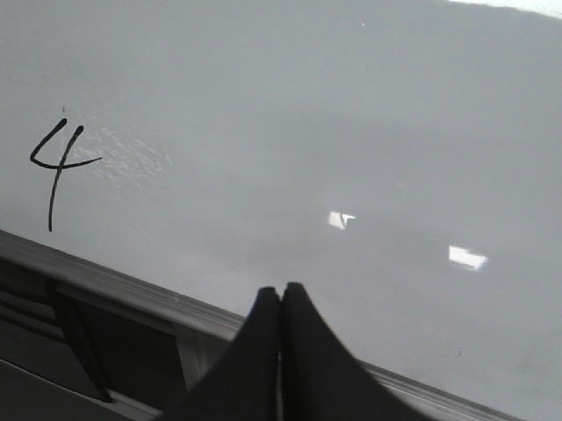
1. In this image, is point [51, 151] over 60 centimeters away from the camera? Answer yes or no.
No
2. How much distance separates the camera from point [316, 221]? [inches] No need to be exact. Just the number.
11
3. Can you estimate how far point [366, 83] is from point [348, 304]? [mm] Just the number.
138
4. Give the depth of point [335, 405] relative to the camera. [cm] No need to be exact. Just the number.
6
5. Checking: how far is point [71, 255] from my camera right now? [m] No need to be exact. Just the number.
0.32
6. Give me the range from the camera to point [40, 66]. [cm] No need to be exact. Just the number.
32
